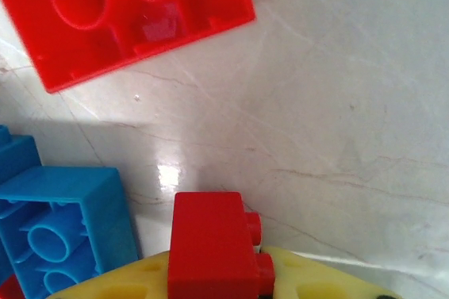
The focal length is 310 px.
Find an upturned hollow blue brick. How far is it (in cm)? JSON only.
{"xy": [63, 230], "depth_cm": 8.7}
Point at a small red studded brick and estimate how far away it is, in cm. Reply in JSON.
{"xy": [212, 258], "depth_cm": 6.8}
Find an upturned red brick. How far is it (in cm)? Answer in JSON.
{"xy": [123, 12], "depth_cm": 6.6}
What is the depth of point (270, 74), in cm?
8.0
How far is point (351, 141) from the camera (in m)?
0.082
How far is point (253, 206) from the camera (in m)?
0.096
